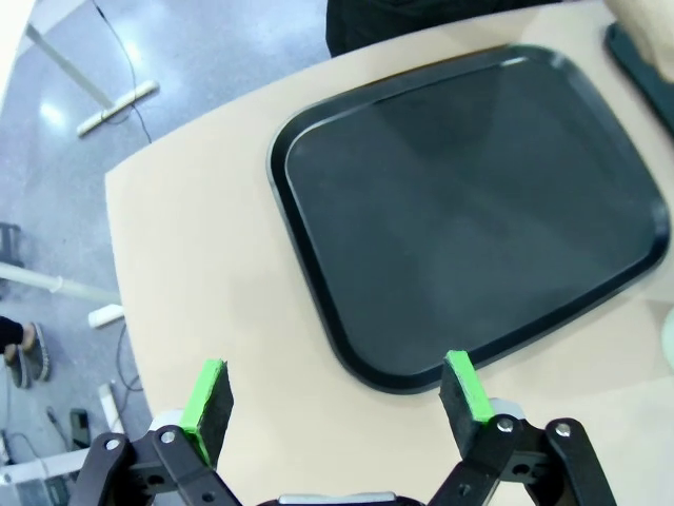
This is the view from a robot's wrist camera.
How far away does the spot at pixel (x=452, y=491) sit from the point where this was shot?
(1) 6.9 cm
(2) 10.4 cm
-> 1
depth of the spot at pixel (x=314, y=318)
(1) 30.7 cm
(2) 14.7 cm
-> 1
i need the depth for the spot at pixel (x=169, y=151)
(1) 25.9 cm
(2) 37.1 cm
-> 2
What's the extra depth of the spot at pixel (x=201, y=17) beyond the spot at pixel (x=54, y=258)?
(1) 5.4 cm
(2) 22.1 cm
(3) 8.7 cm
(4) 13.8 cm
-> 2
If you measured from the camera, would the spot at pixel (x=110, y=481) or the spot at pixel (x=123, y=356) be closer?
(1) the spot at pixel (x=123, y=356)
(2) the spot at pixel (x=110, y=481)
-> 2
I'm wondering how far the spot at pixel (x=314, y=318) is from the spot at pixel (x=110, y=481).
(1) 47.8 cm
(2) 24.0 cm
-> 2
